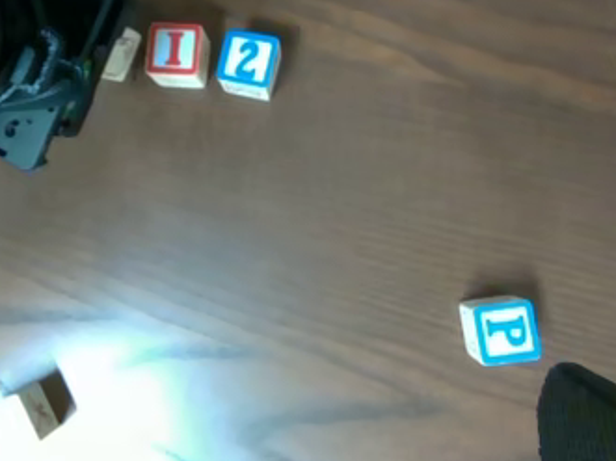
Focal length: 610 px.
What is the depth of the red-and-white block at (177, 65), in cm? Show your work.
Actual size ~ 3.4 cm
Edge pixels: (176, 87), (179, 25)
Size in the image = sqrt((179 - 176)**2 + (87 - 25)**2) = 62 px
Distance = focal length * actual size / size in the image = 610 * 3.4 / 62 = 33.5 cm
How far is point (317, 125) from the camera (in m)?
0.357
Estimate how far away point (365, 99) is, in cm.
35.4
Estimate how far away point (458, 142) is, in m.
0.346
